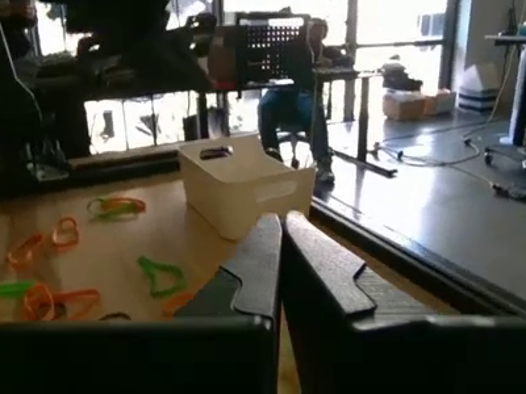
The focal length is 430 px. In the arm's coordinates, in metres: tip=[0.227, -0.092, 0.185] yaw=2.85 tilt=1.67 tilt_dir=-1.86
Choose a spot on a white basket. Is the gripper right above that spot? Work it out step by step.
White basket: at (242, 185)
Spot straight below the gripper: below the picture
Offset right in the picture: about -0.017 m
Offset up in the picture: about 0.370 m
Picture right, in the arm's axes = (cos(yaw), sin(yaw)) = (cos(2.85), sin(2.85)) = (-0.958, 0.287)
Picture up, in the arm's axes = (-sin(yaw), cos(yaw)) = (-0.287, -0.958)
Move = offset right * picture right + offset up * picture up = -0.017 * (-0.958, 0.287) + 0.370 * (-0.287, -0.958) = (-0.090, -0.359) m
Target = tip + move = (0.227, -0.092) + (-0.090, -0.359) = (0.137, -0.451) m
Length of the move = sqrt((-0.090)^2 + (-0.359)^2) = 0.370 m
Lined up (within 0.02 m)? 0.370 >= 0.02, so no
